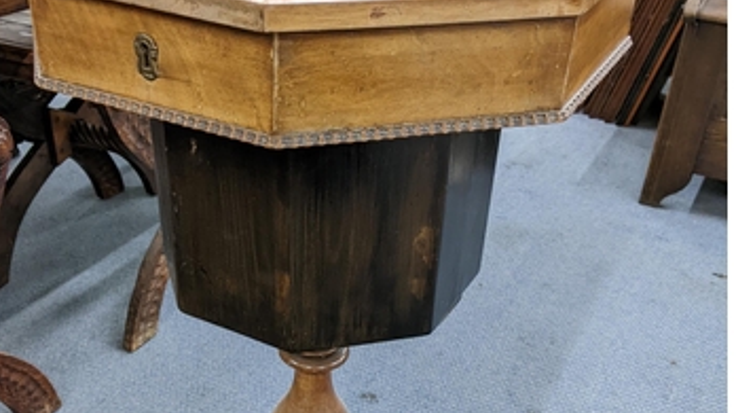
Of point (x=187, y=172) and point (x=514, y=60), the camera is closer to point (x=514, y=60).
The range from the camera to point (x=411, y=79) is 80.1 centimeters.
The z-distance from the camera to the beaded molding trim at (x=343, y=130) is 80.7 centimeters.
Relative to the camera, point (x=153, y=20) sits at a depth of 80.1 centimeters.
